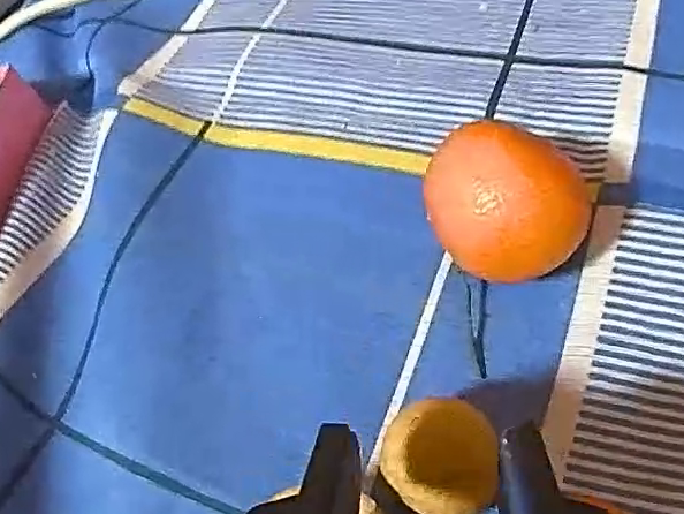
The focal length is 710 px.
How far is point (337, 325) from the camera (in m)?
0.183
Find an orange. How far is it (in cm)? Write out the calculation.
Pixel: (509, 208)
Edges: (452, 131), (554, 267)
Size in pixels = sqrt((554 - 452)^2 + (267 - 131)^2) = 170 px
Actual size ≈ 3.9 cm
Depth = focal length * actual size / size in pixels = 710 * 3.9 / 170 = 16.3 cm
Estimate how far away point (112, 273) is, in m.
0.200
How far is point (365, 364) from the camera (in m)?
0.176
